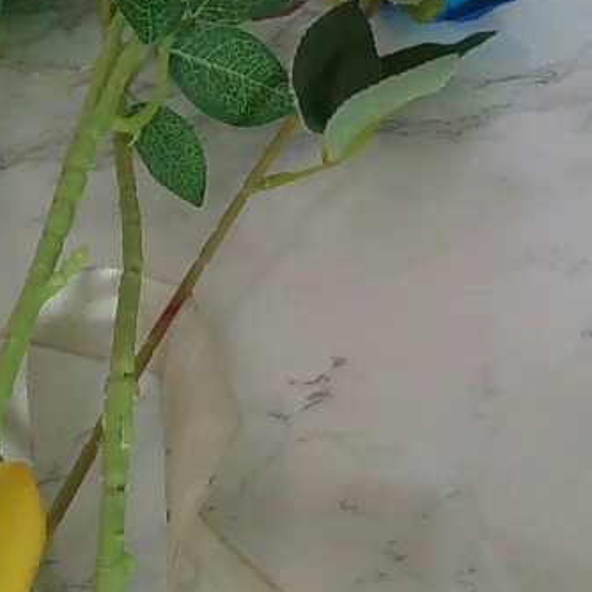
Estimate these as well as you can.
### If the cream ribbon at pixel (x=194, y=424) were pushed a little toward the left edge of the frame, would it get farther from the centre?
yes

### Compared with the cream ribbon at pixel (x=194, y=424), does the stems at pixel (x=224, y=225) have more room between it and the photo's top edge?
no

